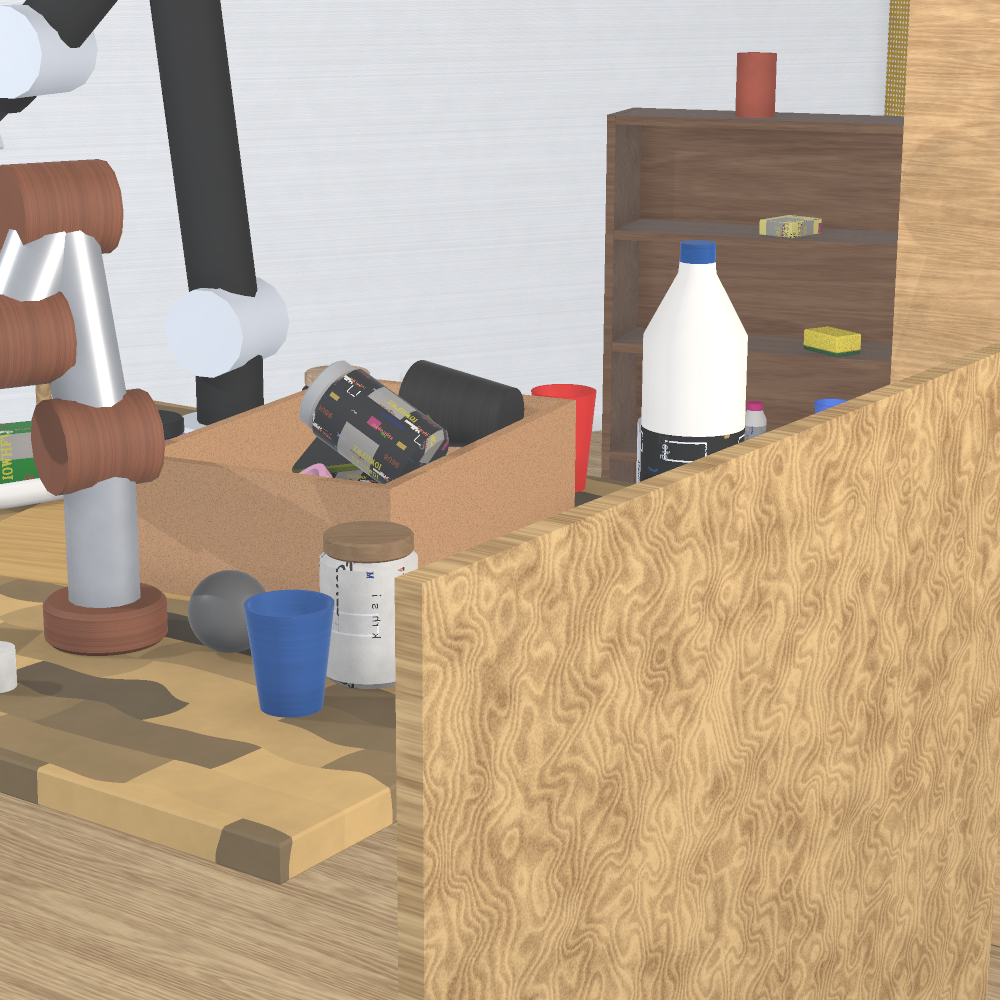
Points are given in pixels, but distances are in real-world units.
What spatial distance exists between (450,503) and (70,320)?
1.223ft

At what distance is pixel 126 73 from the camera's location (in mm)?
5293

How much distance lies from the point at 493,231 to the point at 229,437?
153.77 inches

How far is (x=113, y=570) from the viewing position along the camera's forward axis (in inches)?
67.69

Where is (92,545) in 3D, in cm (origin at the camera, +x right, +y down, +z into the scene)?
(-32.5, 3.6, 171.1)

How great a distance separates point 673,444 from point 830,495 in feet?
0.55

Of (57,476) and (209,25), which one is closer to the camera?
(57,476)

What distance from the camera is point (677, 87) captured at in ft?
19.57

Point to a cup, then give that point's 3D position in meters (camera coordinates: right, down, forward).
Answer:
(461, 401), at (-0.037, -0.094, 2.037)

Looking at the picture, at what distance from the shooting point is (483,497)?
75.45 inches

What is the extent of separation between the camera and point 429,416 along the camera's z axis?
1.96 m

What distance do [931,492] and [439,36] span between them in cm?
401.0

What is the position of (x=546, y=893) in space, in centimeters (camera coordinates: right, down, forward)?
(3.1, 25.9, 140.8)

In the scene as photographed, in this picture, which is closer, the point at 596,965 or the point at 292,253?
the point at 596,965

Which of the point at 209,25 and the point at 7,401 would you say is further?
the point at 7,401

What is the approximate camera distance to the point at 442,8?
5610mm

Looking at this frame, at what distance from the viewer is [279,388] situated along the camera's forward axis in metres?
5.67

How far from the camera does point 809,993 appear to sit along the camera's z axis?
1787 millimetres
